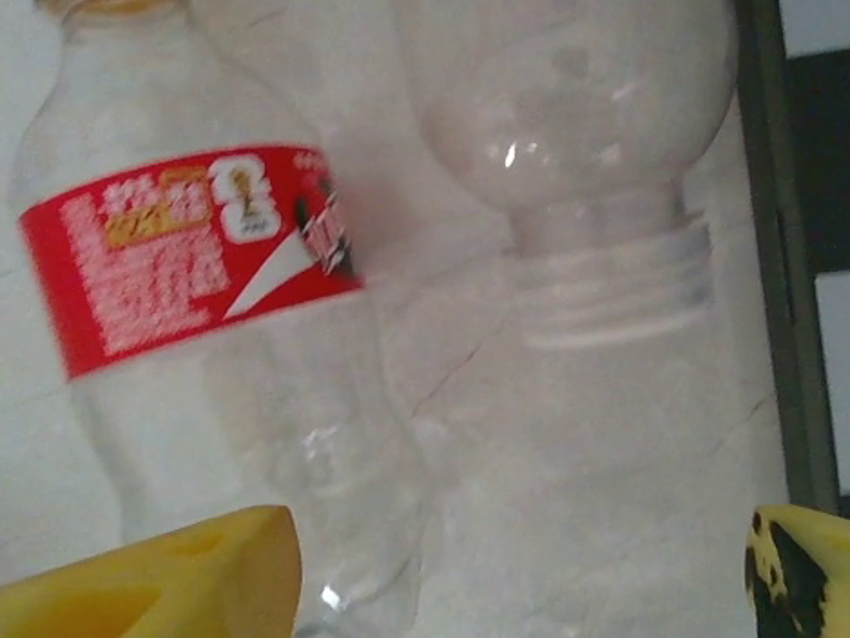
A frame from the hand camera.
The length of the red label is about 5 centimeters.
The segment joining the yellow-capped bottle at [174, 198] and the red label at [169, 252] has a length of 1 centimeter.
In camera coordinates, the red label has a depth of 12 centimeters.
